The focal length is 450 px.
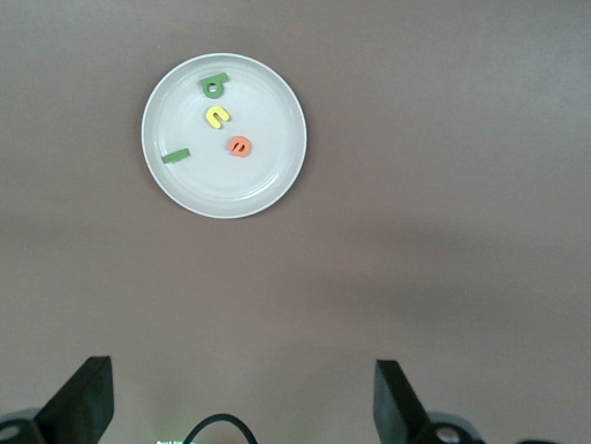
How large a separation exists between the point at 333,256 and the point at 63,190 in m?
0.366

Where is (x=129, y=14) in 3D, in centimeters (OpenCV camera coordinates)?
(-19.7, -24.6, 50.9)

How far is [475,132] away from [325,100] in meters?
0.197

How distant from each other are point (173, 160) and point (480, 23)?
16.21 inches

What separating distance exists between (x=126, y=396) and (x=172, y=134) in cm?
39.7

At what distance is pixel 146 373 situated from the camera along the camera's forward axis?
648mm

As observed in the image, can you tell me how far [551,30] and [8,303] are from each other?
0.796 metres

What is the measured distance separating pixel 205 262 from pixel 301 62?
288 mm

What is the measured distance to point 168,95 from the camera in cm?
52.5

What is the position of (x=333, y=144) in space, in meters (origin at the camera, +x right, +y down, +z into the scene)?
(0.048, -0.099, 0.569)

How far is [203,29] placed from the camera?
51.9 centimetres

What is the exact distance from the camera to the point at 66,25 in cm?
50.8

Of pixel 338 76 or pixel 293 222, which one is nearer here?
pixel 338 76

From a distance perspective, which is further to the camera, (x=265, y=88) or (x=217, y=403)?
(x=217, y=403)

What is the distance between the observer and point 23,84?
1.717 ft

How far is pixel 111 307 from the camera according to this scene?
616 mm

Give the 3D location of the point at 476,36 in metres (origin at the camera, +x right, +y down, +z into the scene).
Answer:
(0.220, -0.226, 0.542)

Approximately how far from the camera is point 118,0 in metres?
0.504

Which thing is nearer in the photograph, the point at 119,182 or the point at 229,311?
the point at 119,182

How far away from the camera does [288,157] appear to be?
55.8 centimetres

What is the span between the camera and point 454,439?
10.5 cm
